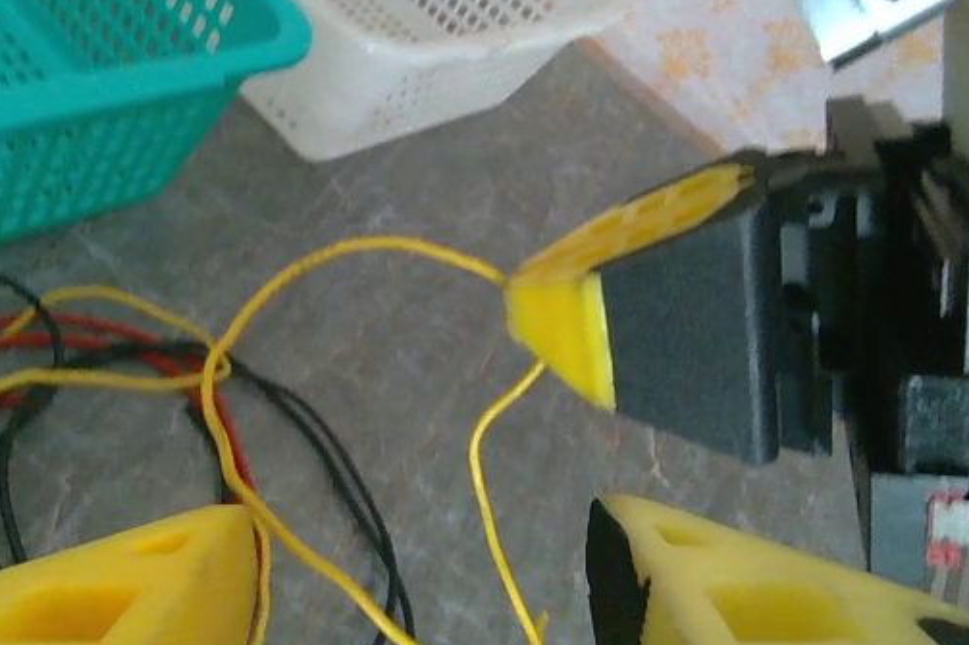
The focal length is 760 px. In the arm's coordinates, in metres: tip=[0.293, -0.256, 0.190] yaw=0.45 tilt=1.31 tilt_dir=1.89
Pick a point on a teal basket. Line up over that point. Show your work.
Teal basket: at (31, 25)
Where the gripper would land: below the picture
Error right in the picture ≈ -0.148 m
Error up in the picture ≈ 0.324 m
Picture right, in the arm's axes = (cos(yaw), sin(yaw)) = (cos(0.45), sin(0.45)) = (0.900, 0.435)
Picture up, in the arm's axes = (-sin(yaw), cos(yaw)) = (-0.435, 0.900)
Move = error right × picture right + error up × picture up = -0.148 × (0.900, 0.435) + 0.324 × (-0.435, 0.900) = (-0.274, 0.227) m
New position = tip + move = (0.293, -0.256) + (-0.274, 0.227) = (0.019, -0.029) m
Length of the move = √((-0.274)² + 0.227²) = 0.356 m
Already lined up (within 0.02 m)? 0.356 ≥ 0.02, so no
